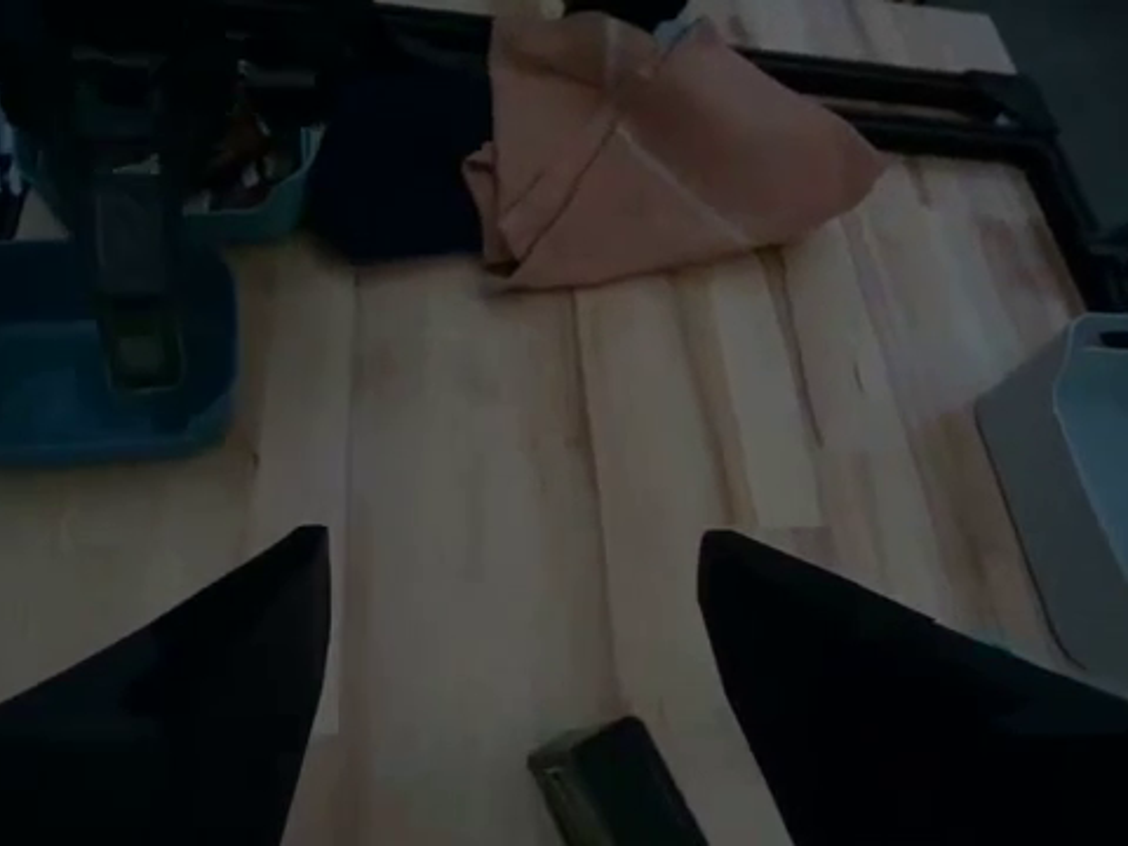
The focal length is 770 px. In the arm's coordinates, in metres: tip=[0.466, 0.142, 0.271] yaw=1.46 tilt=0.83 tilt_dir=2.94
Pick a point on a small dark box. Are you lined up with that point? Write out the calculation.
Small dark box: at (605, 788)
Spot straight below the gripper: (421, 735)
Gap right in the image ≈ 0.065 m
Gap up in the image ≈ -0.024 m
Image right, in the arm's axes = (cos(yaw), sin(yaw)) = (cos(1.46), sin(1.46)) = (0.111, 0.994)
Image up, in the arm's axes = (-sin(yaw), cos(yaw)) = (-0.994, 0.111)
Move = gap right × image right + gap up × image up = 0.065 × (0.111, 0.994) + (-0.024) × (-0.994, 0.111) = (0.031, 0.062) m
New position = tip + move = (0.466, 0.142) + (0.031, 0.062) = (0.497, 0.204) m
Distance to move = √(0.031² + 0.062²) = 0.069 m
Lined up (within 0.02 m)? 0.069 ≥ 0.02, so no
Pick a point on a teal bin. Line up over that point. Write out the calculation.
Teal bin: at (52, 353)
Spot straight below the gripper: (421, 735)
Gap right in the image ≈ -0.207 m
Gap up in the image ≈ 0.190 m
Image right, in the arm's axes = (cos(yaw), sin(yaw)) = (cos(1.46), sin(1.46)) = (0.111, 0.994)
Image up, in the arm's axes = (-sin(yaw), cos(yaw)) = (-0.994, 0.111)
Move = gap right × image right + gap up × image up = -0.207 × (0.111, 0.994) + 0.190 × (-0.994, 0.111) = (-0.212, -0.185) m
New position = tip + move = (0.466, 0.142) + (-0.212, -0.185) = (0.254, -0.043) m
Distance to move = √((-0.212)² + (-0.185)²) = 0.281 m
Lined up before the move (within 0.02 m)? 0.281 ≥ 0.02, so no
